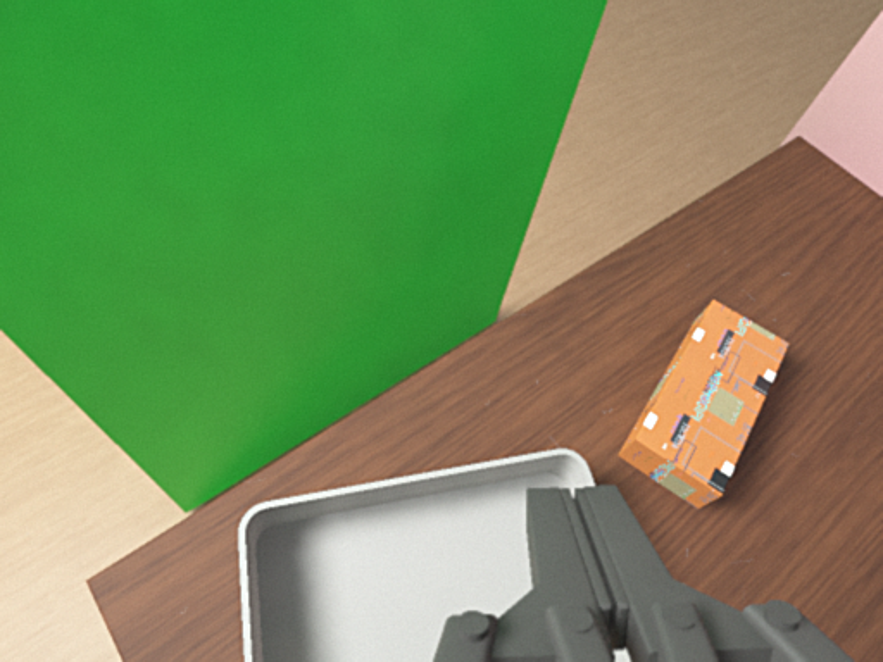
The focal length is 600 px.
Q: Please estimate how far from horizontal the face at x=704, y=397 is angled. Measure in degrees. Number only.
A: 0
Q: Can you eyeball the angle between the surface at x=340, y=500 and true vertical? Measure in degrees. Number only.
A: 2
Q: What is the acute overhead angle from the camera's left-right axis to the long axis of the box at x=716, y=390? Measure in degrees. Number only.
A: 55
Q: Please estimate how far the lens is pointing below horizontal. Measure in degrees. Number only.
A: 59
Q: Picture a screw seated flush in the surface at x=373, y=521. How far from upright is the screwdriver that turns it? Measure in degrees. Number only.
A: 0
